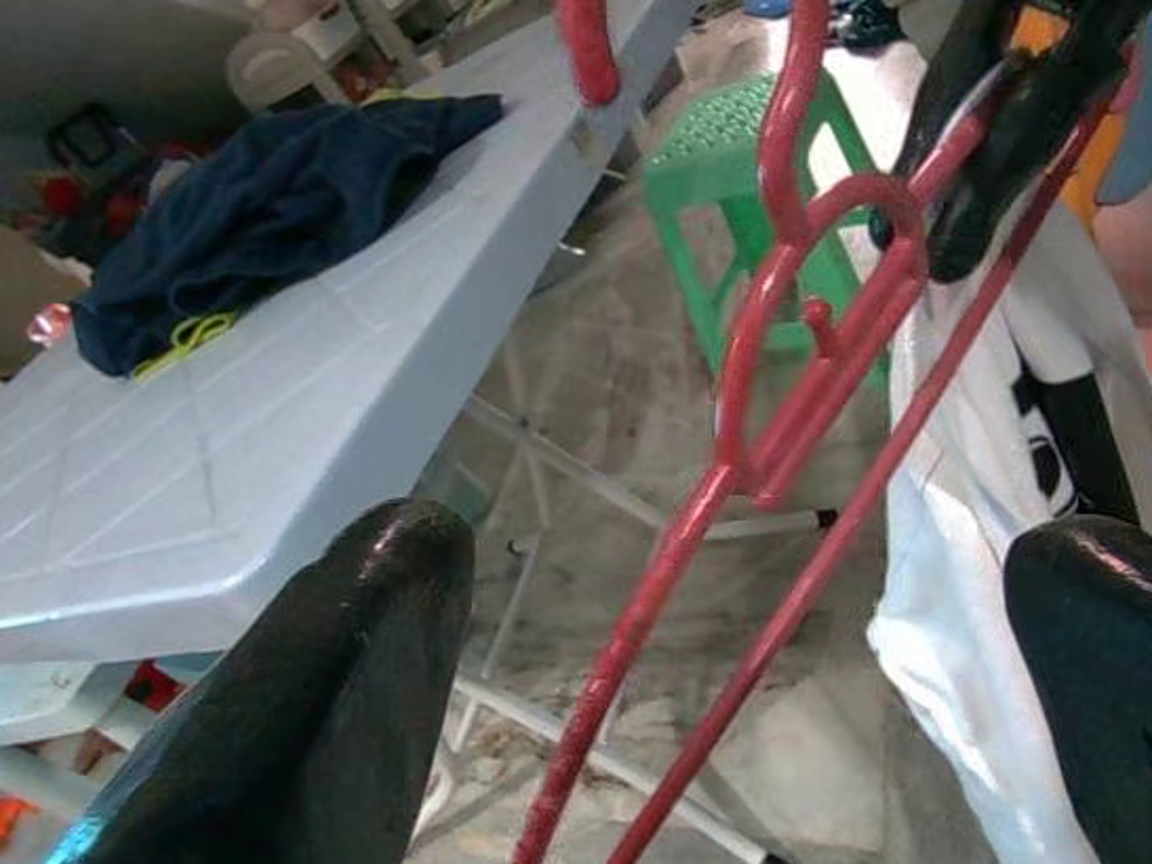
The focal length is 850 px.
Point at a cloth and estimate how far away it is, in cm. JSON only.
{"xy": [310, 184], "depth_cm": 61.6}
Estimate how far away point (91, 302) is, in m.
0.645
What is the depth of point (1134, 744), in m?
0.077
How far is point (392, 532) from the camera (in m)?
0.086
